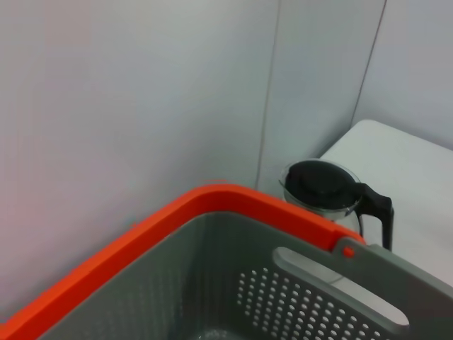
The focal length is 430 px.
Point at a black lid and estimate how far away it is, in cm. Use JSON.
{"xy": [318, 183], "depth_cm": 47.4}
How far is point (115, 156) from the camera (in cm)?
31.5
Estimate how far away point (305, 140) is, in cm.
64.7
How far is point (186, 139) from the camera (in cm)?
37.9
